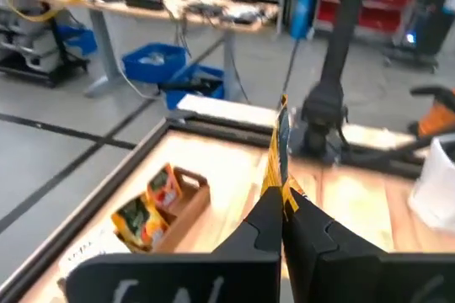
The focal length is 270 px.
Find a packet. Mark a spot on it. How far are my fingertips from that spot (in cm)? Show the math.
Where the fingertips would meet: pixel (281, 201), depth ≈ 11.0 cm
Packet: pixel (141, 224), depth ≈ 40.6 cm
Ahead = object depth - fingertip depth = 40.6 - 11.0 = 29.6 cm
Right of the fingertips ≈ -18.3 cm
Down from the fingertips ≈ 8.6 cm
Straight-line distance = sqrt(ahead^2 + right^2 + down^2) = sqrt(29.6^2 + (-18.3)^2 + 8.6^2) = 35.8 cm
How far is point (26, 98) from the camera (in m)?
2.40
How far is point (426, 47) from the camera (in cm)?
343.7
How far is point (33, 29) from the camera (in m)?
2.31
